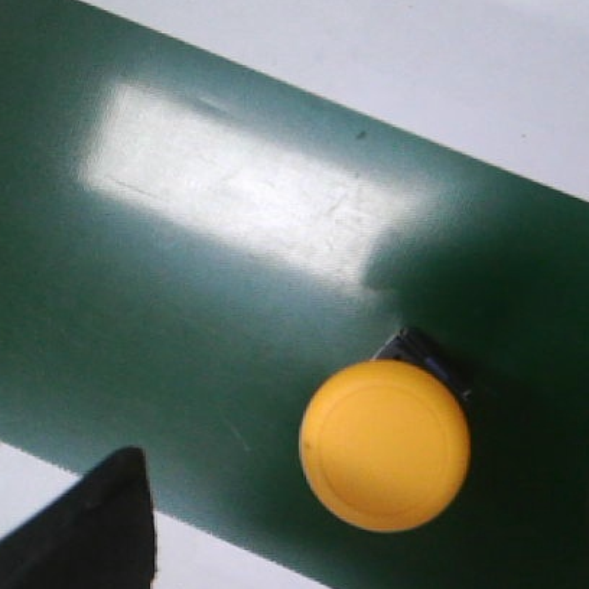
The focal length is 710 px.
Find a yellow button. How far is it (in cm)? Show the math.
Pixel: (384, 436)
Opposite edges: (384, 361), (384, 530)
Span in the image = 530 − 361 = 169 px
Physical span ≈ 3.3 cm
Distance = focal length × physical span / span in the image = 710 × 3.3 / 169 = 13.9 cm
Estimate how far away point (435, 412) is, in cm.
13.9
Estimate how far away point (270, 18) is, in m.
0.301
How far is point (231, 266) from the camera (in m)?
0.236
